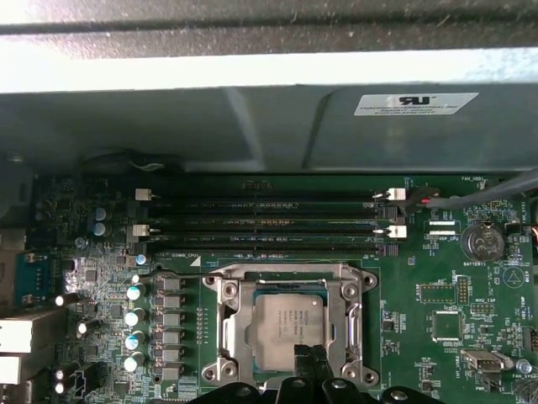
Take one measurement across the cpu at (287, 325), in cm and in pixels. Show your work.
True size ≈ 4.5 cm
Edges: (287, 293), (287, 372)
Apparent size = 372 - 293 = 79 px
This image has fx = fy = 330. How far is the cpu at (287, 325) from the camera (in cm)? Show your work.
Distance = focal length * true size / apparent size = 330 * 4.5 / 79 = 18.8 cm
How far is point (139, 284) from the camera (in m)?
0.201
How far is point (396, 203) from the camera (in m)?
0.184
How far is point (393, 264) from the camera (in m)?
0.197
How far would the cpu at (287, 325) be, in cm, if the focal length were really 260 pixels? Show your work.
Distance = focal length * true size / apparent size = 260 * 4.5 / 79 = 14.8 cm
